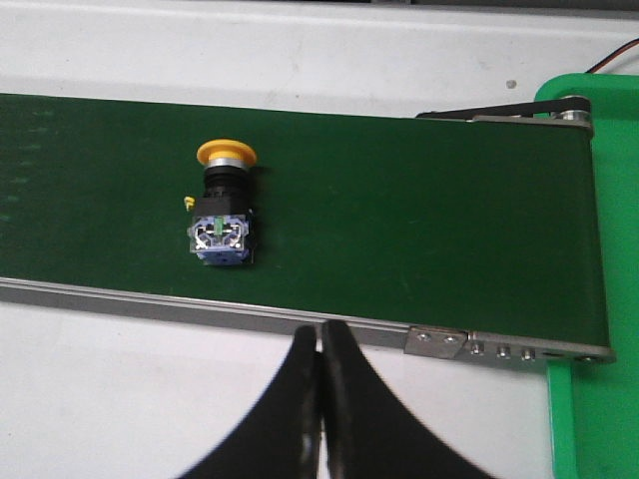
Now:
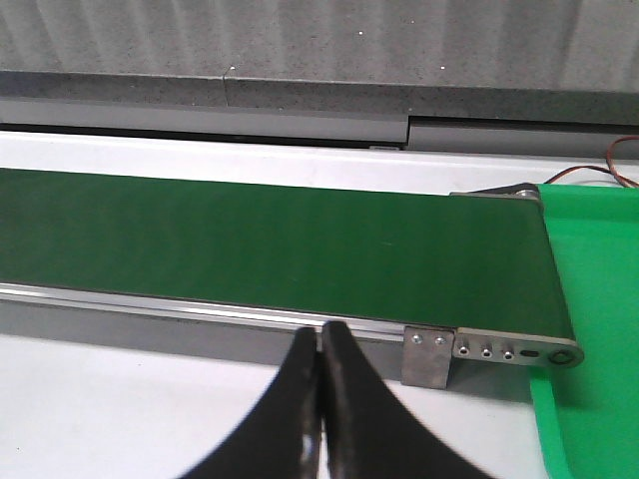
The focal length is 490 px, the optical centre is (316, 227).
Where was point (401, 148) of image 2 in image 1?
[412, 2]
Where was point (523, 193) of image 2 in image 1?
[570, 114]
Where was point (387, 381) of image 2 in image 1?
[389, 349]
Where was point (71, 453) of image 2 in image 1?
[64, 438]
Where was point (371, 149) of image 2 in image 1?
[374, 3]
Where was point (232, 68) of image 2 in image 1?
out of view
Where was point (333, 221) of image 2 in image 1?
[324, 167]
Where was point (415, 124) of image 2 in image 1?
out of view
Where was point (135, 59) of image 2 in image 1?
out of view
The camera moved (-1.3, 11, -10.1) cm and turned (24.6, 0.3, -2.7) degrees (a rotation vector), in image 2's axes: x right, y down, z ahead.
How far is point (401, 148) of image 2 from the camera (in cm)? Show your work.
In image 1: (412, 2)
Lens distortion: small
With the camera's turn undone = (412, 2) rotated by (-24.6, -0.3, 2.7) degrees = (406, 231)
Shift in y = 231 - 148 = 83 px
Pixels from centre = 231 - 227 = 4 px
Depth = (focal length × move down - pixels from centre × move ahead) / shift = (490 × 11 - 4 × (-10.1)) / 83 = (5390 - (-40.4)) / 83 = 5430.4 / 83 = 65.4 cm
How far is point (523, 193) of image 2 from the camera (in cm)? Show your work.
In image 1: (570, 114)
Lens distortion: small
With the camera's turn undone = (570, 114) rotated by (-24.6, -0.3, 2.7) degrees = (567, 340)
Shift in y = 340 - 193 = 147 px
Pixels from centre = 340 - 227 = 113 px
Depth = (focal length × move down - pixels from centre × move ahead) / shift = (490 × 11 - 113 × (-10.1)) / 147 = (5390 - (-1141.3)) / 147 = 6531.3 / 147 = 44.4 cm
